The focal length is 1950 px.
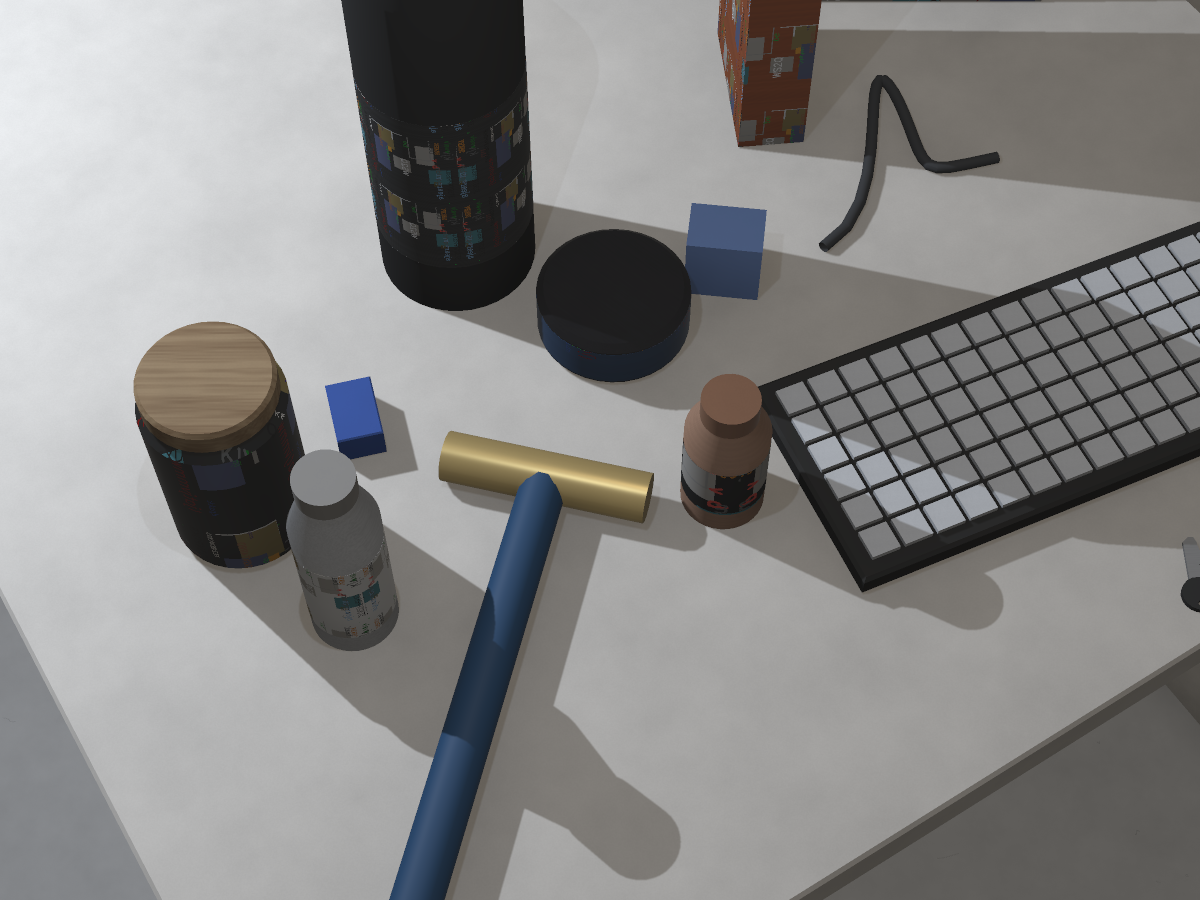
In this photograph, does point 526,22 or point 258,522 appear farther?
point 526,22

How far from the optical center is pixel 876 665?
979 millimetres

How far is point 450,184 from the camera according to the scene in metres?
1.002

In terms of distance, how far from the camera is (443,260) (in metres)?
1.056

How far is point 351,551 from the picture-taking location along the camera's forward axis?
2.966 feet

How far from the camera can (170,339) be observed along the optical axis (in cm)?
93.1

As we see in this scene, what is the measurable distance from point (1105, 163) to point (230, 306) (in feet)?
1.697

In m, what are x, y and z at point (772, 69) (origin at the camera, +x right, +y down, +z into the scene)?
(0.098, -0.216, 1.104)

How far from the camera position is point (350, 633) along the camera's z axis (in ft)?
3.172

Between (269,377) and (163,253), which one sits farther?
(163,253)

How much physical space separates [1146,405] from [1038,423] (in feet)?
0.194

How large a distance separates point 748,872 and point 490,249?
14.22 inches

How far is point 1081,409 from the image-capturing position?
1.039 meters

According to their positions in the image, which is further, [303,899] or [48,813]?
[48,813]

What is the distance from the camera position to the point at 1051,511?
1017 millimetres

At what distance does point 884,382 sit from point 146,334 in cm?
40.9

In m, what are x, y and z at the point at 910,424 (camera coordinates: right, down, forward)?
(0.165, -0.014, 1.038)
